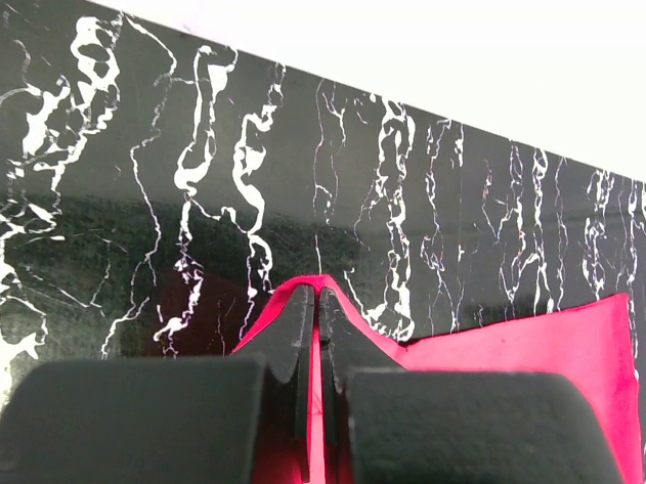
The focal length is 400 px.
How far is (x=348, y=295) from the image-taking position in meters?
0.327

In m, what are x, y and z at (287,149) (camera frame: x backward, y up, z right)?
(-0.306, 0.070, -0.027)

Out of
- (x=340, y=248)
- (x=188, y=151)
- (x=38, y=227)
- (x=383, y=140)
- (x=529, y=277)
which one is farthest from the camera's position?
(x=529, y=277)

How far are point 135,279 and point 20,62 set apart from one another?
0.140 metres

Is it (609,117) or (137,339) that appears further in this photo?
(609,117)

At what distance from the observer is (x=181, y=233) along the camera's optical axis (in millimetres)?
266

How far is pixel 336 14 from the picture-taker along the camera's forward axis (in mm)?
330

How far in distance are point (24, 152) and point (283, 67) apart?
0.183m

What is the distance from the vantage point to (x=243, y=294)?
285 mm

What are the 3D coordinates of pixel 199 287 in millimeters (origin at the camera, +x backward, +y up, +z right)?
(-270, -31, -84)

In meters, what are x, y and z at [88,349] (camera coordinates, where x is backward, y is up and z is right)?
(-0.237, -0.065, -0.141)

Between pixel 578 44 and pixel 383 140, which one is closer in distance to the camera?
pixel 383 140

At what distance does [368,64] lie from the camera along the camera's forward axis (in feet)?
1.132

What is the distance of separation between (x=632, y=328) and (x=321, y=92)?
0.544 meters

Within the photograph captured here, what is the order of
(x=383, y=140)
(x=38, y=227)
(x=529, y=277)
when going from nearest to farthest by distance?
(x=38, y=227) < (x=383, y=140) < (x=529, y=277)

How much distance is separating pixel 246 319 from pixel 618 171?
1.826 ft

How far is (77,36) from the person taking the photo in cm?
24.1

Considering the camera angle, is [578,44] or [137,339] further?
[578,44]

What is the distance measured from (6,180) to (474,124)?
39.2 cm

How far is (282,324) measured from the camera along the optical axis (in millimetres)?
103

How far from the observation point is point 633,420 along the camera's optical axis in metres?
0.534

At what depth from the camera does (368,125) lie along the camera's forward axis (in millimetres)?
344

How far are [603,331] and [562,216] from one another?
6.51 inches
